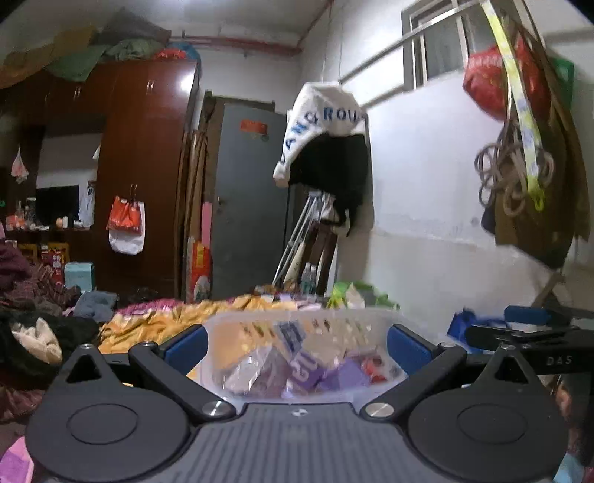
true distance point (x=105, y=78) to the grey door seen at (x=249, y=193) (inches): 73.9
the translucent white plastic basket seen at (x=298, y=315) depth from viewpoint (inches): 14.1
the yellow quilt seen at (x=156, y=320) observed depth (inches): 42.0
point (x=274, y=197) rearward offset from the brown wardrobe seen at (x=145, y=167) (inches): 29.4
